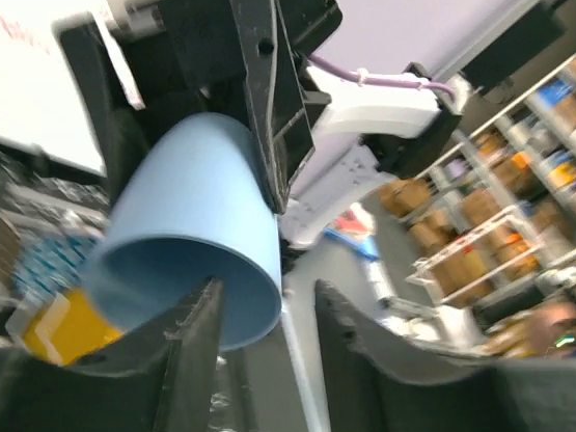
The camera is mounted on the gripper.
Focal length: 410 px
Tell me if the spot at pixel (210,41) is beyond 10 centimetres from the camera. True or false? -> True.
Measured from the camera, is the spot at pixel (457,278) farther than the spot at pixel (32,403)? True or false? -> True.
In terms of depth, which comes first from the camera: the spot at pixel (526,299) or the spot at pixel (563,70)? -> The spot at pixel (526,299).
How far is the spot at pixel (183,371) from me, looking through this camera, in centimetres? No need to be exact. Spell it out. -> Eight centimetres.
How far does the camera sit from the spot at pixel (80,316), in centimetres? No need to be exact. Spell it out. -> Forty-two centimetres.
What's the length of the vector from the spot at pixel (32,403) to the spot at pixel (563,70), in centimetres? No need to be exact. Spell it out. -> Four hundred ninety-nine centimetres.
